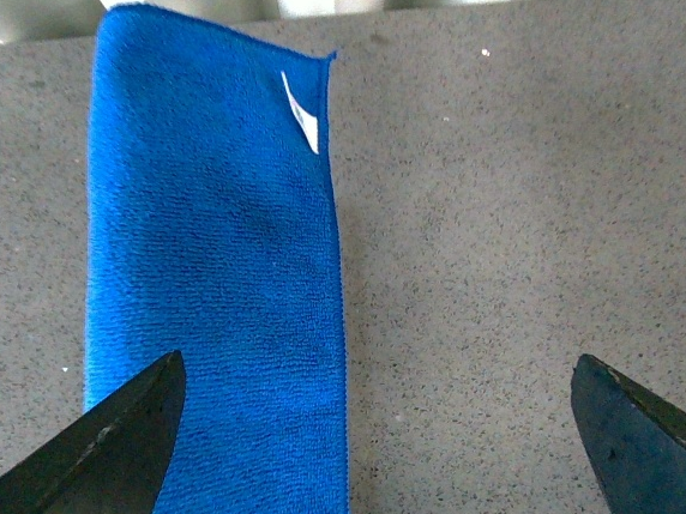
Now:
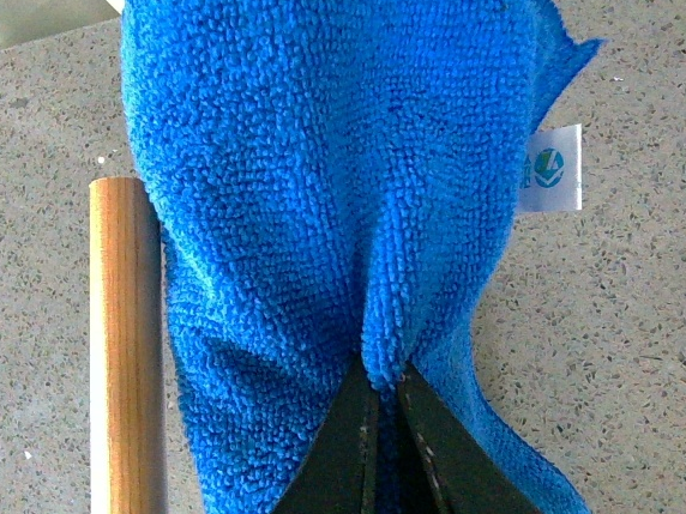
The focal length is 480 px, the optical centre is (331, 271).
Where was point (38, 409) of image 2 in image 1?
[41, 305]
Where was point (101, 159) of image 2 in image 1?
hidden
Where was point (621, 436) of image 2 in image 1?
[433, 328]
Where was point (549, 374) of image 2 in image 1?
[395, 290]
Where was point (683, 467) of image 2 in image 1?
[465, 346]
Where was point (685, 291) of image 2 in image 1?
[475, 245]
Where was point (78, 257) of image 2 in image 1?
[80, 199]
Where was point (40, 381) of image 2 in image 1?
[43, 285]
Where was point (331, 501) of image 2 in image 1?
on the gripper
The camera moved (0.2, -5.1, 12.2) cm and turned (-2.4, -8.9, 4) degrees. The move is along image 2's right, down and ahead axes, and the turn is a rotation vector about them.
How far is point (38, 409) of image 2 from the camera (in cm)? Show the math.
Same point in image 1: (41, 305)
Lens distortion: small
With the camera's turn undone = (41, 305) rotated by (2.4, 8.9, -4) degrees = (137, 299)
Disparity in y = 299 - 409 = -110 px
Pixels from centre = 299 - 271 = 28 px
Depth = (focal length * move down - pixels from centre * move ahead) / disparity = (480 * (-5.1) - 28 * 12.2) / (-110) = (-2448 - 341.6) / (-110) = -2789.6 / (-110) = 25.4 cm
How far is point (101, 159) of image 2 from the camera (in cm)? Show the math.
Same point in image 1: hidden, so can't triangulate
Depth: about 26.9 cm
